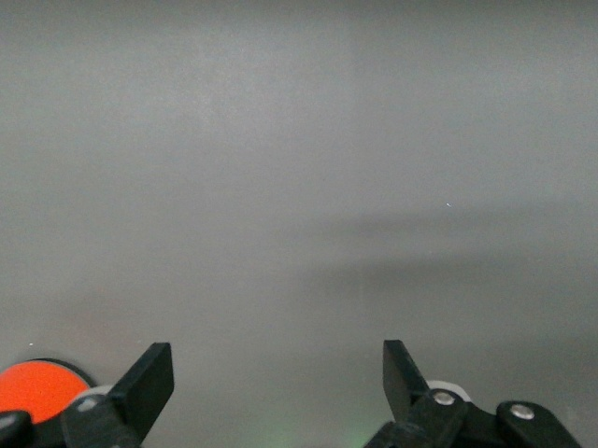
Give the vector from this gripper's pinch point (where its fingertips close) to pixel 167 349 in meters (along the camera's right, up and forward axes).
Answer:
(-0.046, 0.011, -0.013)

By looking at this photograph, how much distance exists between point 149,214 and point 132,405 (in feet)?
1.570

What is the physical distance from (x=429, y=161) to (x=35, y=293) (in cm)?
65.8

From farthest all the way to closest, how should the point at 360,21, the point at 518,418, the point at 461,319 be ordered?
the point at 461,319 > the point at 360,21 > the point at 518,418

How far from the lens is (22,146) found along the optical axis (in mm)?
531

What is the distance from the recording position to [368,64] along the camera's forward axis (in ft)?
1.643

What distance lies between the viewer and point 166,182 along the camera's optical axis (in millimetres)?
542

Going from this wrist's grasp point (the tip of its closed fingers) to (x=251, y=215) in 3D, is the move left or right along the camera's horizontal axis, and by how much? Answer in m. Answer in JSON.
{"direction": "left", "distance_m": 0.066}

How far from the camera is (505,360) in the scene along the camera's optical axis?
60.9 centimetres

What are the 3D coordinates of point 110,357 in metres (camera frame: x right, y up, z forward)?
(-0.326, -0.222, 0.613)

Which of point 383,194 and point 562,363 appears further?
point 562,363

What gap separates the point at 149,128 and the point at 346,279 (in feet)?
1.227

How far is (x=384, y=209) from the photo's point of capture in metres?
0.549

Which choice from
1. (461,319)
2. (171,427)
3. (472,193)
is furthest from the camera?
(171,427)

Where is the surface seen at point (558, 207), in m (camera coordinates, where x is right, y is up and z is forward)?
(0.391, 0.031, 0.547)

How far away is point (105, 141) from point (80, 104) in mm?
60

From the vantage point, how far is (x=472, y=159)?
531 millimetres

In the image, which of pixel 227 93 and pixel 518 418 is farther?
pixel 227 93

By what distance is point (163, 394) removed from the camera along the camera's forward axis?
0.458 feet

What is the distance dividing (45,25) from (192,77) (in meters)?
0.209

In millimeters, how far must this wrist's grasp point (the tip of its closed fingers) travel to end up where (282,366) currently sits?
483

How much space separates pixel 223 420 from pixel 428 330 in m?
0.392

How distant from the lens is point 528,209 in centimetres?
54.8

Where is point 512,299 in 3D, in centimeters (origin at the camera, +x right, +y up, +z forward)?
(34.1, -11.5, 58.3)

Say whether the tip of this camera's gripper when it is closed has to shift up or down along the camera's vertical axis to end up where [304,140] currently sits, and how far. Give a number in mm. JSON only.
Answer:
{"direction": "up", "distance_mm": 190}

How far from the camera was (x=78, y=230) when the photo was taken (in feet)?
1.839

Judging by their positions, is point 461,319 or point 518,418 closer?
point 518,418
